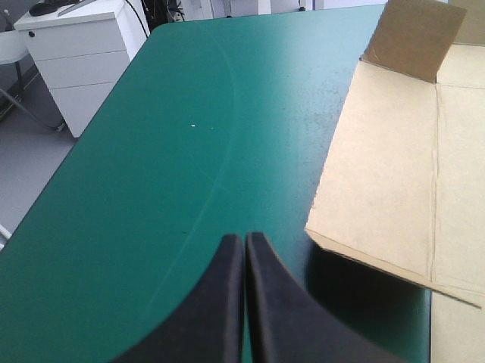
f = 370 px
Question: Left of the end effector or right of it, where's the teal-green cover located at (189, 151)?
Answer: Left.

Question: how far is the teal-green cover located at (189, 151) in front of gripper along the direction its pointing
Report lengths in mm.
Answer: 307 mm.

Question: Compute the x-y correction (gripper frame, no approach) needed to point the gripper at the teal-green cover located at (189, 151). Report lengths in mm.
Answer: Left by 56 mm, down by 68 mm.

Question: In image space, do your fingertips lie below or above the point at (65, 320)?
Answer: Above.

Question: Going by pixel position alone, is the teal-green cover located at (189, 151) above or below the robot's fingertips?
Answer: Above.

